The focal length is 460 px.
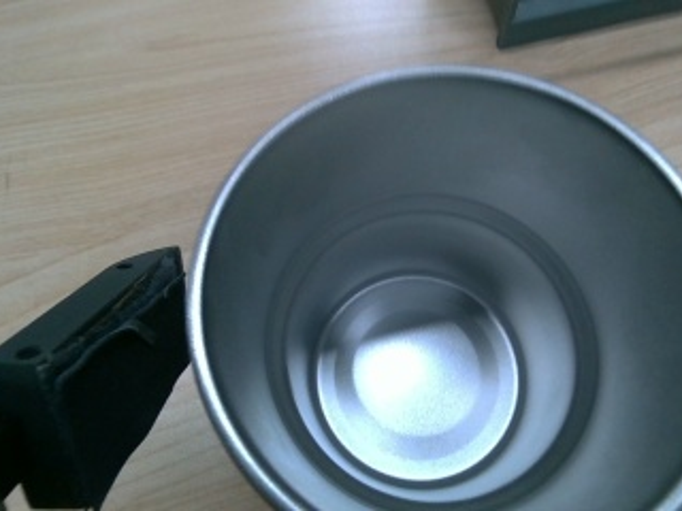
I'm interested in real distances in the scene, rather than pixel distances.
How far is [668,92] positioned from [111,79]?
230mm

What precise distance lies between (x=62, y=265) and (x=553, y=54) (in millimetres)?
207

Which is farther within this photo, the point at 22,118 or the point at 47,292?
the point at 22,118

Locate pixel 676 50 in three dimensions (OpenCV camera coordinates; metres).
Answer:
(0.142, -0.087, 0.185)

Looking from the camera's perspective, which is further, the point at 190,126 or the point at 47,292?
the point at 190,126

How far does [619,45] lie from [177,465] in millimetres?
229

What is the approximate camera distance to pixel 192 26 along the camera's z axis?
210 mm

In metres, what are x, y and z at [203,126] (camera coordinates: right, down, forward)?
(-0.054, -0.051, 0.186)

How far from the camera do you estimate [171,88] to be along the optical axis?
0.20 m

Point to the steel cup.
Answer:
[465,290]

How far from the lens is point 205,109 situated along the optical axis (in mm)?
190

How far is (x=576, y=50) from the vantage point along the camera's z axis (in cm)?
18.8

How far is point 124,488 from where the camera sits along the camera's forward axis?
13.4cm

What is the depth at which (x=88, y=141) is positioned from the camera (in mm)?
187

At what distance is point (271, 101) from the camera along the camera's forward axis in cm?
18.9

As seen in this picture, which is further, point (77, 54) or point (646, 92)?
point (77, 54)

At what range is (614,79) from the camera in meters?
0.18

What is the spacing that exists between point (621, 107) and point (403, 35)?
0.309ft
